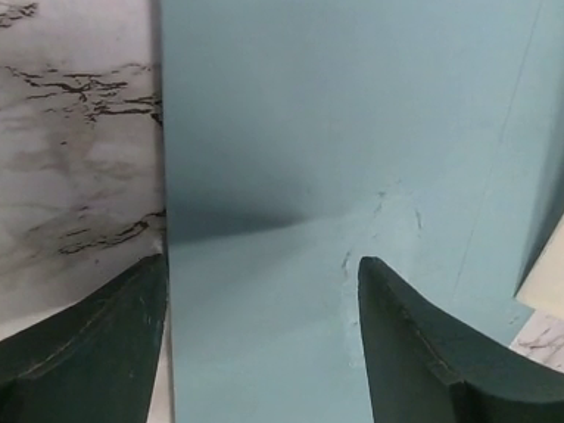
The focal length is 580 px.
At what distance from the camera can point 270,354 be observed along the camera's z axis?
0.635ft

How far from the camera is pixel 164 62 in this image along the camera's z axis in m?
0.12

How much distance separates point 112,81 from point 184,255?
5.3 cm

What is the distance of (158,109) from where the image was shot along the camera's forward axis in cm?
13.0

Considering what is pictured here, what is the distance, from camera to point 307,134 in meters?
0.15

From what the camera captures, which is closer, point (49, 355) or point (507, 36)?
point (49, 355)

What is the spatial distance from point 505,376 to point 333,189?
3.81 inches

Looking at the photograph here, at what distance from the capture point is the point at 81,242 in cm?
14.0

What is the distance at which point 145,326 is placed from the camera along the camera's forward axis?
128 millimetres

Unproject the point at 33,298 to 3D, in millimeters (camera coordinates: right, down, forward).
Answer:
(-61, 21, 142)

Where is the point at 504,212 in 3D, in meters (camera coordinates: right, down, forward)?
(0.081, 0.000, 0.209)

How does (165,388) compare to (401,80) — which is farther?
(165,388)

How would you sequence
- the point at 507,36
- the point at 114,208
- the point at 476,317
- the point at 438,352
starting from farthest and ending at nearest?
the point at 476,317 → the point at 507,36 → the point at 114,208 → the point at 438,352

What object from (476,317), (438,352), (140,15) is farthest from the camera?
(476,317)

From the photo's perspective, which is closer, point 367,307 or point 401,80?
point 367,307

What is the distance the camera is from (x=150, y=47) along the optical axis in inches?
4.77

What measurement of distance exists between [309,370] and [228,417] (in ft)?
0.11

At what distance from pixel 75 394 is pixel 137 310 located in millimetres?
36

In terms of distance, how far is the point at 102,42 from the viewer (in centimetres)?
11.6

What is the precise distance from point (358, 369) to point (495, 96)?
0.366 feet

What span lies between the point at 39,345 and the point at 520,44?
0.15m

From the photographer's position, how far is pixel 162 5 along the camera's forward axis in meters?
0.12

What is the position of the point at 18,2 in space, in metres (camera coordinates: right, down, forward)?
(-0.049, -0.039, 0.106)
